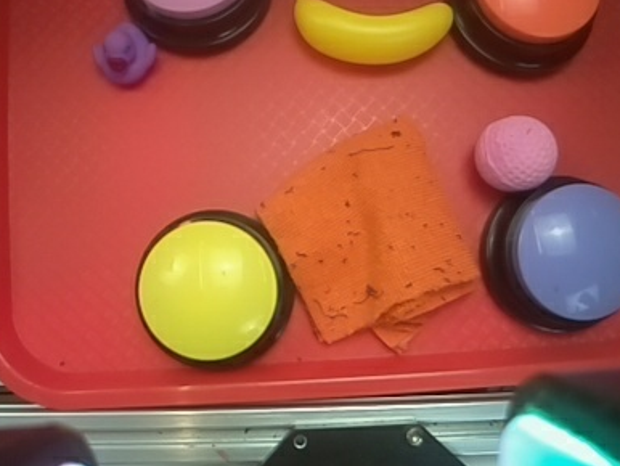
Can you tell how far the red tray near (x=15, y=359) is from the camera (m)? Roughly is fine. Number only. 0.29
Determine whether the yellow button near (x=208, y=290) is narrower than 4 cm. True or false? False.
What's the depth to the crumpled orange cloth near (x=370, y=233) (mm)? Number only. 283
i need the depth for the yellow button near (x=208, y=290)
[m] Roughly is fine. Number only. 0.26
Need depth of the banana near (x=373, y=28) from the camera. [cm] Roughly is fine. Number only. 28
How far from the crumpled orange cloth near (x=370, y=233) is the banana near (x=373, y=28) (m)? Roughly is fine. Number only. 0.11
